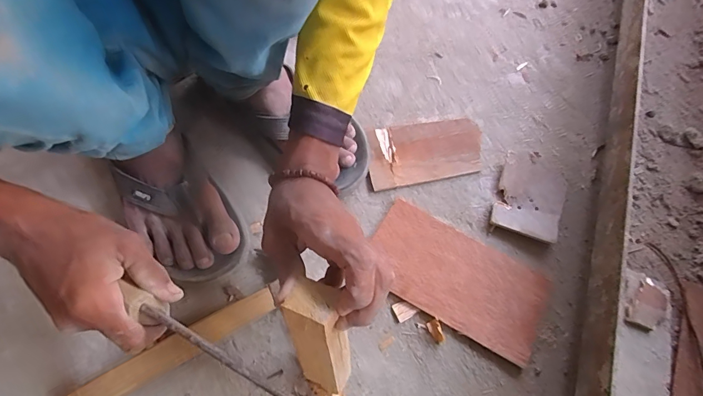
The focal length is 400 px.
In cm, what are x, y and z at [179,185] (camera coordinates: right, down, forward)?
(-18.1, -1.3, 41.6)

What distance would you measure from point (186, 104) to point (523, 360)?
48.7 centimetres

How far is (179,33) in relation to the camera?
0.36 metres

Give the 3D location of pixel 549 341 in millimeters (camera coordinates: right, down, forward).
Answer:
(201, 146, 402)

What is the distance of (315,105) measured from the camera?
32.7 centimetres

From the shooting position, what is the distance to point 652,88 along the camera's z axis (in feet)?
1.63

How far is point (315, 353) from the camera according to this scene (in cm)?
30.4

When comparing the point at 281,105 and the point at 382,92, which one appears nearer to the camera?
the point at 281,105

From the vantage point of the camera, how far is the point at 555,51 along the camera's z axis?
0.58 m

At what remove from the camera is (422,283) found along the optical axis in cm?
42.5

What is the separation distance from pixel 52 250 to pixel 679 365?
1.748 feet

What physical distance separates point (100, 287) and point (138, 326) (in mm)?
39

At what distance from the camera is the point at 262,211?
46.5 centimetres

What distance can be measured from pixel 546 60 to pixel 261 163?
0.43 metres

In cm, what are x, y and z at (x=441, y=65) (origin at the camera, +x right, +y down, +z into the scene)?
(12.7, -18.7, 55.9)

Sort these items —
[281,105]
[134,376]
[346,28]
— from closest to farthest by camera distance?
[346,28] → [134,376] → [281,105]

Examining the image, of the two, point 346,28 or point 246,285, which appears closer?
point 346,28

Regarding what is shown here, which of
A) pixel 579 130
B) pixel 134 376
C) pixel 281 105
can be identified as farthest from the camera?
pixel 579 130

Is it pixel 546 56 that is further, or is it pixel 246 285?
pixel 546 56

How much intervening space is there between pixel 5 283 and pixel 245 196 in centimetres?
26.0

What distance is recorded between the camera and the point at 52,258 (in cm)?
27.9

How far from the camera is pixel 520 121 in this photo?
0.52 metres

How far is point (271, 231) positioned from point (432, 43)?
1.347ft
